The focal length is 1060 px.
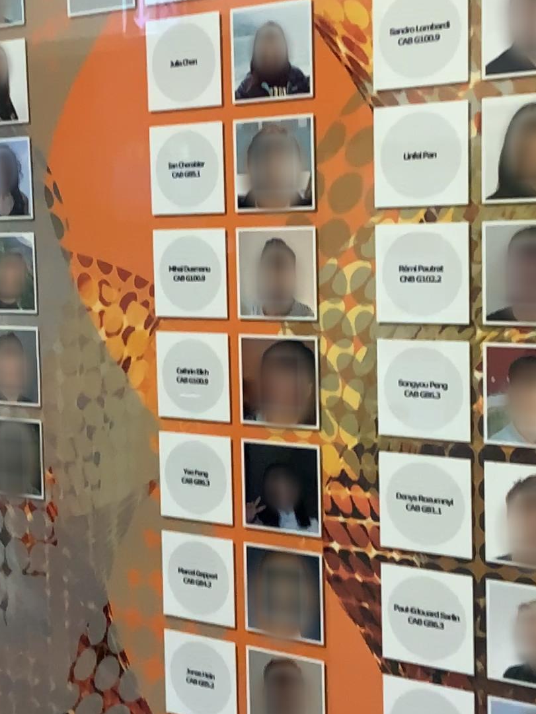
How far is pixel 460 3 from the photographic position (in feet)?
2.45

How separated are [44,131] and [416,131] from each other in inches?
14.4

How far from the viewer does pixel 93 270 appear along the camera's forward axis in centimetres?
95

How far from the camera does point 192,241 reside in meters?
0.89

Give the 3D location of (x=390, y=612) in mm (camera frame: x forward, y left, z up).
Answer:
(833, -96, -199)

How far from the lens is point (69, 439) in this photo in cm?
99

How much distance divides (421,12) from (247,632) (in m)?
0.52

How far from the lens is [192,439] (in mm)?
912

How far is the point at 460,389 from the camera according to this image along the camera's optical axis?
2.57ft

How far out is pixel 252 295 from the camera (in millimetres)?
867

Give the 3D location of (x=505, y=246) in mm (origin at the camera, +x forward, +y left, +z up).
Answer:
(751, -170, 79)

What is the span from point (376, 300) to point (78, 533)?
1.24 feet

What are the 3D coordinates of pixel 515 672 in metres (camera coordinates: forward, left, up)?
(0.79, -0.18, -0.23)

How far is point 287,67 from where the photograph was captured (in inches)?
32.4

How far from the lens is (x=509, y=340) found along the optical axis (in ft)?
2.48
